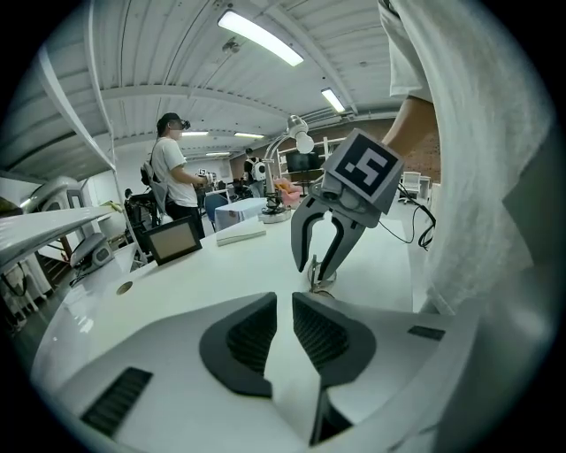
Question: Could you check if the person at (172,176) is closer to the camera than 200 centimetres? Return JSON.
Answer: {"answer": true}

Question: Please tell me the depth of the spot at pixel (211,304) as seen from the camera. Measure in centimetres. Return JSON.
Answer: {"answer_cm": 19.3}

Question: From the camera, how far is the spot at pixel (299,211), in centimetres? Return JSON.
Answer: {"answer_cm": 19.4}

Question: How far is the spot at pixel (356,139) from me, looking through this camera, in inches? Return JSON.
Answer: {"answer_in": 4.8}

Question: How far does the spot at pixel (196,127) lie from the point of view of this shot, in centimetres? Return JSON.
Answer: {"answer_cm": 298.8}

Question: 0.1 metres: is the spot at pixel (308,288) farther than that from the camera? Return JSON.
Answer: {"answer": true}

